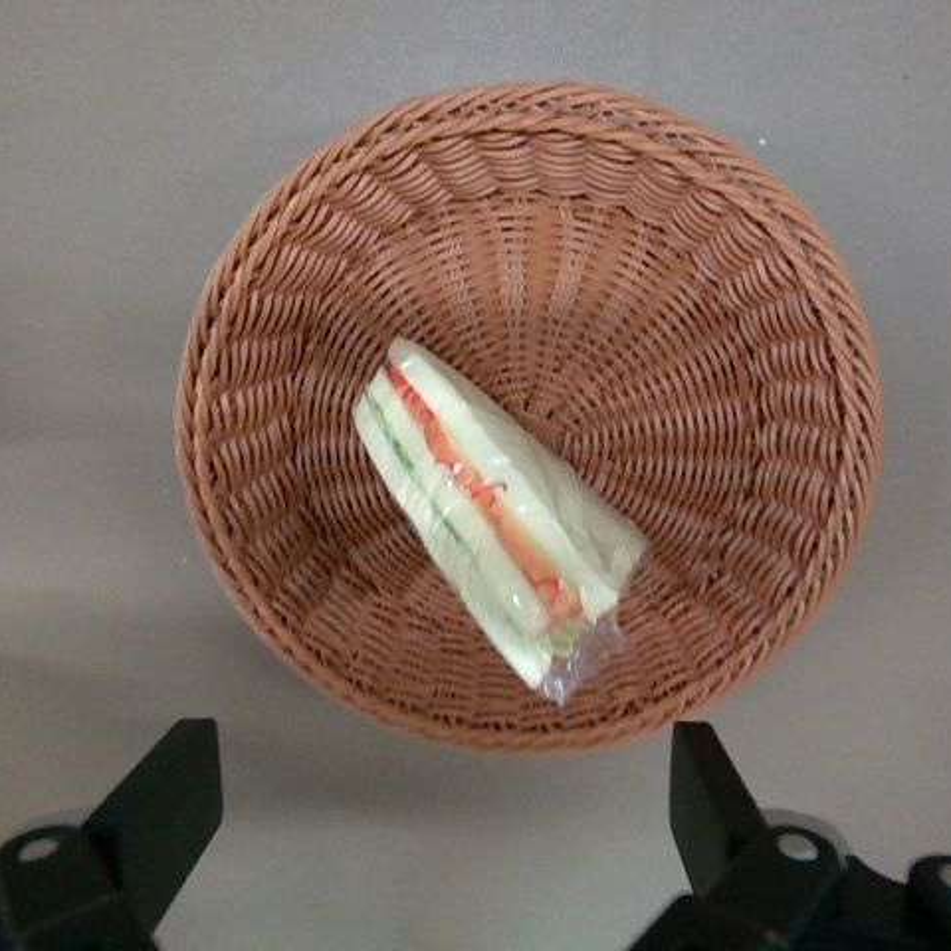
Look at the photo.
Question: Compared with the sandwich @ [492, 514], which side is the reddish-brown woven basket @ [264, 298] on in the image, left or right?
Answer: left

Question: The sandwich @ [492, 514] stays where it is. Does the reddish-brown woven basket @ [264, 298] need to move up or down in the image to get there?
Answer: down

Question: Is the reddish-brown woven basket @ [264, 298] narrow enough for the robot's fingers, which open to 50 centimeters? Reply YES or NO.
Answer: YES

